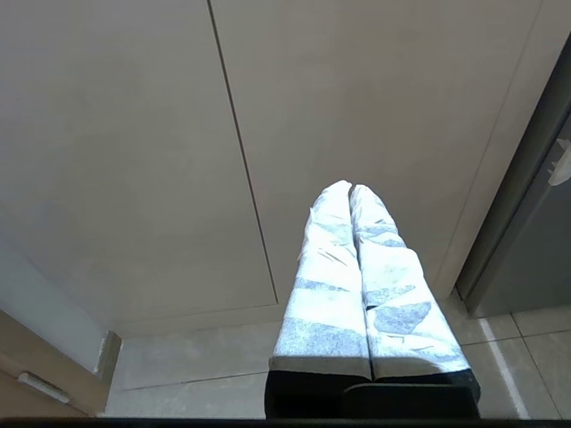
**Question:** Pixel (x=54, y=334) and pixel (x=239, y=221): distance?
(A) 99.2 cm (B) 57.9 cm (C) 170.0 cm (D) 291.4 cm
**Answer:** B

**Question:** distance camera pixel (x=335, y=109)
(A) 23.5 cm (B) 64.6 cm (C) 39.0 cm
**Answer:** B

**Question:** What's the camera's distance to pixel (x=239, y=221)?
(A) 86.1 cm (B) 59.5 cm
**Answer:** A

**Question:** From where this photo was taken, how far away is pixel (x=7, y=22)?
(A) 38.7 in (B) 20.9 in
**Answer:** B

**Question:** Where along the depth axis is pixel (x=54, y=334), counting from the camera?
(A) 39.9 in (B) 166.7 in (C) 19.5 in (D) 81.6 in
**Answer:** A

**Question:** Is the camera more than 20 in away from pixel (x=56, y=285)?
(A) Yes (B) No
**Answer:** A

